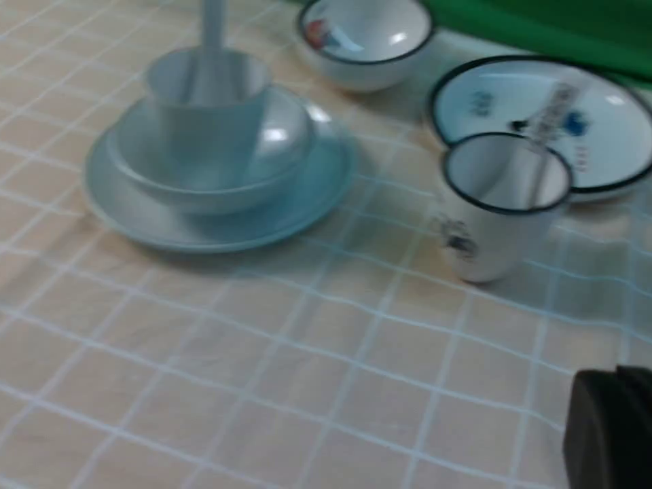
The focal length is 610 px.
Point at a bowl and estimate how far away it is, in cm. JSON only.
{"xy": [365, 39], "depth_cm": 51.6}
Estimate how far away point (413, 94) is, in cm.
51.1
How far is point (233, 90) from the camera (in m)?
0.390
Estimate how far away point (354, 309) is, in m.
0.366
